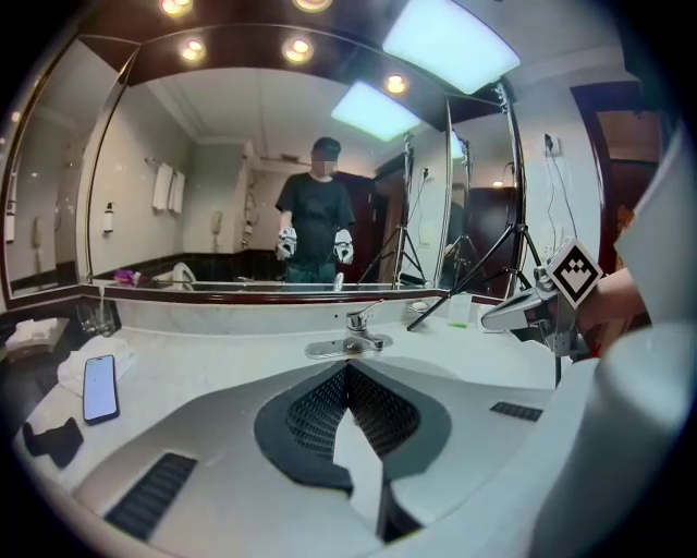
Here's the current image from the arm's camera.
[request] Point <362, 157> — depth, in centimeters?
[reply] approx. 170 centimeters
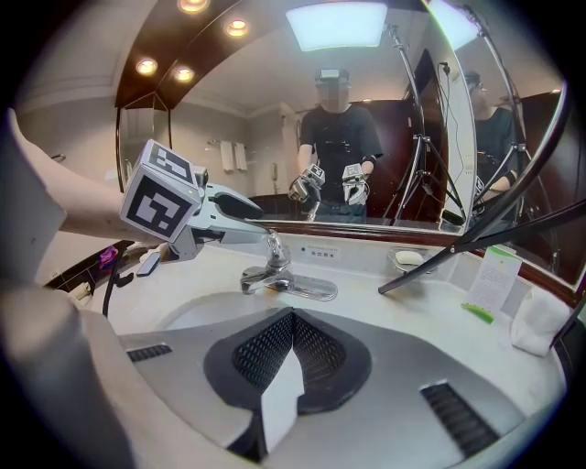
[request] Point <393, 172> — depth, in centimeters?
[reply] approx. 117 centimeters
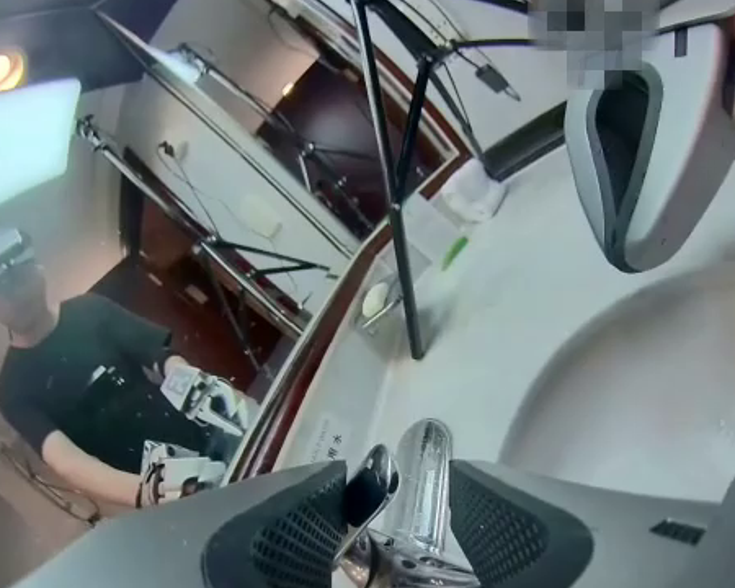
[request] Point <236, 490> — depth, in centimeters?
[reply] approx. 6 centimeters
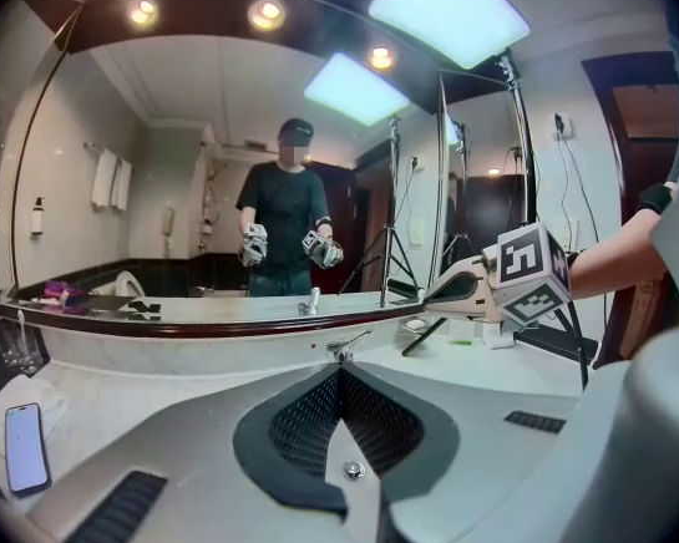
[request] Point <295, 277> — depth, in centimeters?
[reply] approx. 112 centimeters
